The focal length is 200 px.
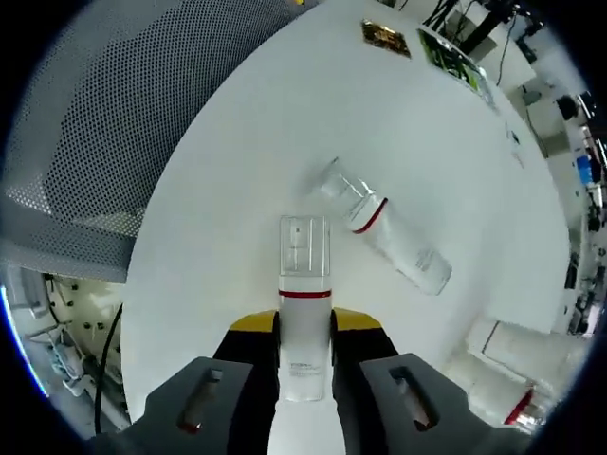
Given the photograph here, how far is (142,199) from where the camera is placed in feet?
0.459

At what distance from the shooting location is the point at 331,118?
0.141m

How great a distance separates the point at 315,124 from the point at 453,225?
0.149 m

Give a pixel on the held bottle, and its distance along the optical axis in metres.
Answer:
(303, 313), 0.095 metres

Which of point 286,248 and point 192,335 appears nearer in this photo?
point 286,248

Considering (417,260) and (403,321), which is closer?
(417,260)

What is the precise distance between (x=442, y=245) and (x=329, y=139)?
13.1 cm

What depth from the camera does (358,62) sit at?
0.147 metres

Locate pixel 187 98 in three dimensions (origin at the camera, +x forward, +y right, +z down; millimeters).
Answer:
(140, -114, -121)

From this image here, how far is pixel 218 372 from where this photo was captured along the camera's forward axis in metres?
0.050

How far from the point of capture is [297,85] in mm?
141

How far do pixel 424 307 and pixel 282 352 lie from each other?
125 millimetres

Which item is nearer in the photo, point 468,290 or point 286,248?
point 286,248

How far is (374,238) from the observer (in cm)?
11.5

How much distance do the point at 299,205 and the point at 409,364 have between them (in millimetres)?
114

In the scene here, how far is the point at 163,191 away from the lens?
0.130 metres

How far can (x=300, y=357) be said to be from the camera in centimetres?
9.4

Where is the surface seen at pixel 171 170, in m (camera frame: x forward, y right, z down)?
(0.131, -0.108, -0.043)
